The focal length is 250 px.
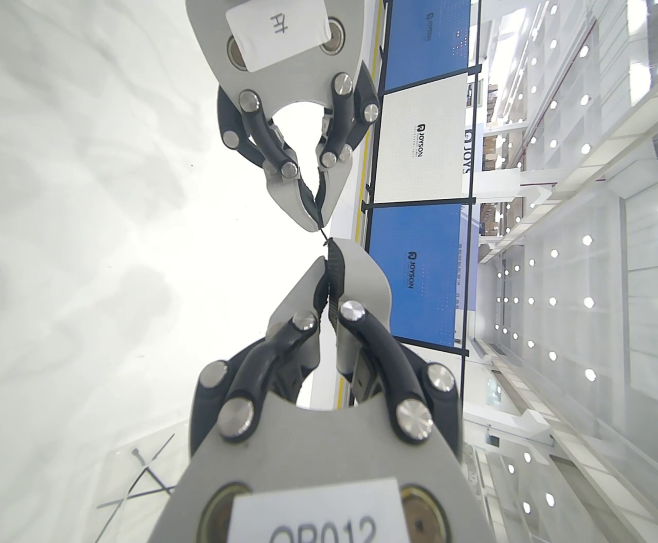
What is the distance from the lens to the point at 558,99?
5539mm

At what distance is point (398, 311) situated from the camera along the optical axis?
2358 millimetres

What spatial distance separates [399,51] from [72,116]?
3.713 metres

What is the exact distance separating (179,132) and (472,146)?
9.058 ft

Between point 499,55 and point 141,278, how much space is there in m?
8.687

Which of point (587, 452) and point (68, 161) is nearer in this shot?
point (68, 161)

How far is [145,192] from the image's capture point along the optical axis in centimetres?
24.0

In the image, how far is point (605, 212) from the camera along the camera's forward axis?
4328mm

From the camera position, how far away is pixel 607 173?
4576 millimetres

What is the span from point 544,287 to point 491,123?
184.86 inches

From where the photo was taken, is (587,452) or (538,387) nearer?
(587,452)

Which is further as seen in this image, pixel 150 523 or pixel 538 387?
pixel 538 387

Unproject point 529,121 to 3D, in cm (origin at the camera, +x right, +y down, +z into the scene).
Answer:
(528.0, -373.9, 619.0)

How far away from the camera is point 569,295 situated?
4906 mm

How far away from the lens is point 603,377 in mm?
4029

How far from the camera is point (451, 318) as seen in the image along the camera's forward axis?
2123 millimetres

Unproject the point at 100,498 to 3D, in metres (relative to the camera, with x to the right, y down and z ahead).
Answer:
(-0.223, 0.228, 0.217)
